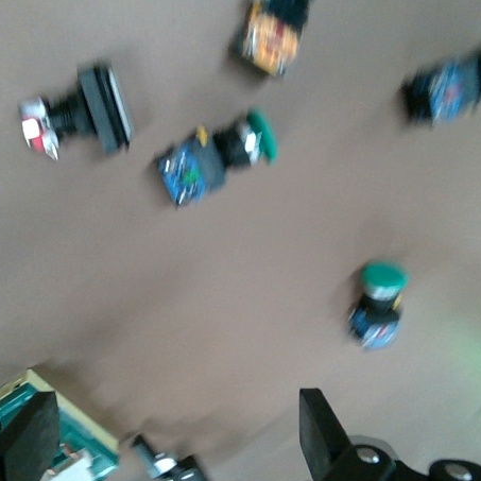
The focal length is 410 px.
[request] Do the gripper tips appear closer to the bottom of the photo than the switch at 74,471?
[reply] no
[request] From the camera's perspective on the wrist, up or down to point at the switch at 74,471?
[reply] down
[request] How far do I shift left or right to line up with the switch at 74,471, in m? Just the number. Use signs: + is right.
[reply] -0.095
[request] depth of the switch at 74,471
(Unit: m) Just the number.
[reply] 0.334
